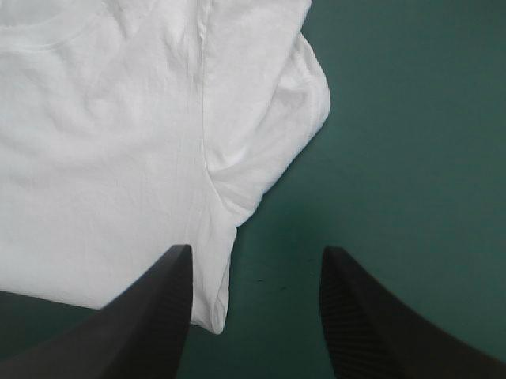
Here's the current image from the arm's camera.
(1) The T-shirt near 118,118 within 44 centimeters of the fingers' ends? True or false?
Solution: true
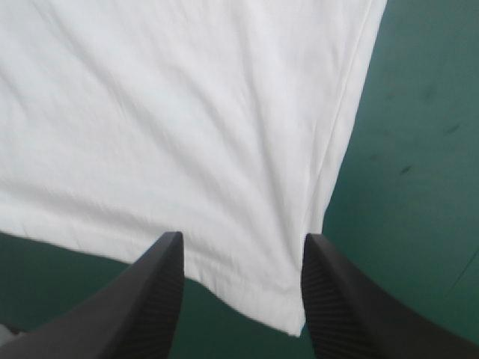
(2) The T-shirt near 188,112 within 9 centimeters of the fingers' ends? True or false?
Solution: false
